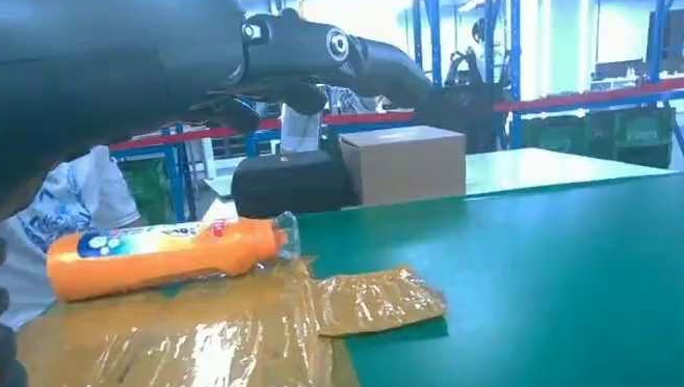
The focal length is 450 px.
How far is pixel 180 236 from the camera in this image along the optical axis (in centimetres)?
56.3

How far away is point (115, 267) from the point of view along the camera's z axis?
0.532 m

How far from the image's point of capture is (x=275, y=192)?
0.883 m

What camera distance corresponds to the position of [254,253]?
0.572 meters

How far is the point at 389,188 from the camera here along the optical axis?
899 mm

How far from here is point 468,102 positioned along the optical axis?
2.023 metres

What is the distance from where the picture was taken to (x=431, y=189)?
35.92 inches

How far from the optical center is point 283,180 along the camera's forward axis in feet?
2.895
